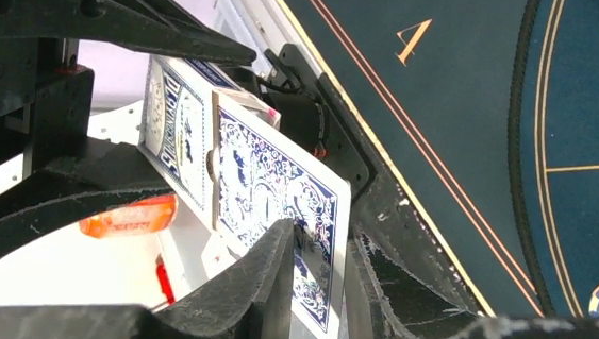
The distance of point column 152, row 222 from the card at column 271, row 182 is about 71.4 cm.
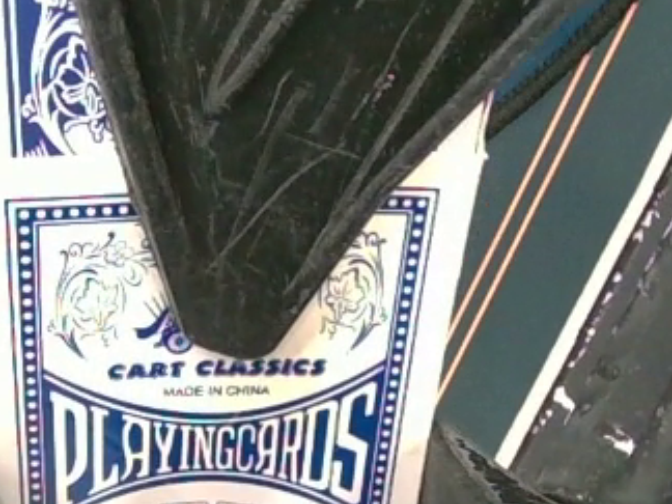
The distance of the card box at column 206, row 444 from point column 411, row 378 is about 2.9 cm.
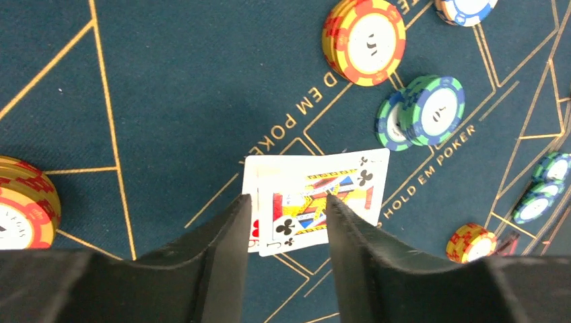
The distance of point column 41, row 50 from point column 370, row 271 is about 13.5 cm.
